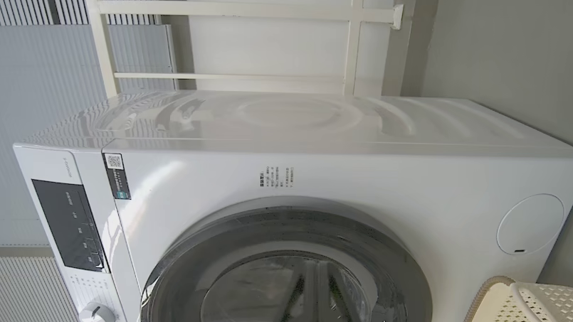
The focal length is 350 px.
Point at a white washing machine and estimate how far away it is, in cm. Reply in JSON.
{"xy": [201, 188], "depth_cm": 45.0}
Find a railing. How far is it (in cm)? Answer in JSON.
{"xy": [352, 13], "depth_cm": 104.5}
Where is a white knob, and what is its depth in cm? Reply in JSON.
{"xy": [96, 315], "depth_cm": 53.8}
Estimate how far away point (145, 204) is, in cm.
45.3
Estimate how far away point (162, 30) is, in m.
1.03
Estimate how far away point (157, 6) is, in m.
0.94
